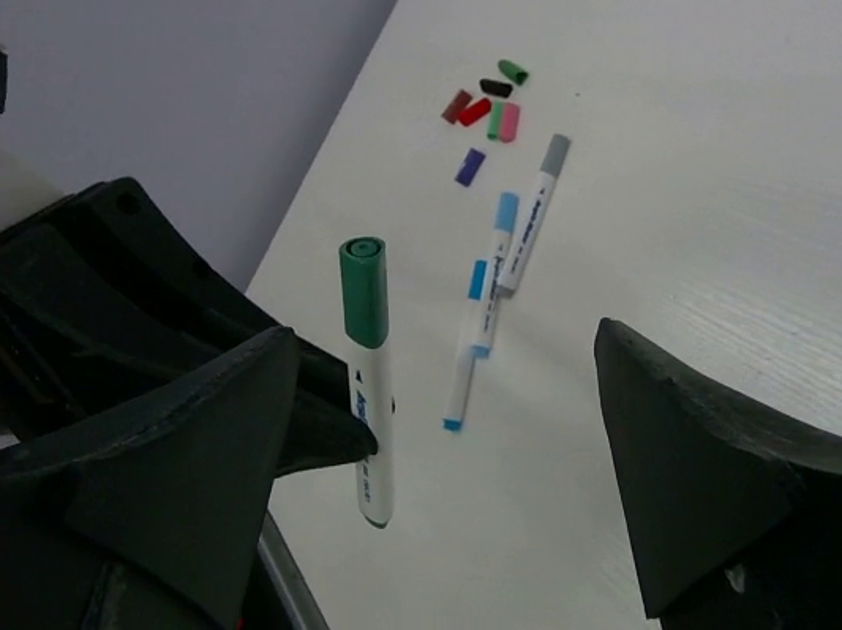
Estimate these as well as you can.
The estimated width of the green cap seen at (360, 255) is 0.011 m.
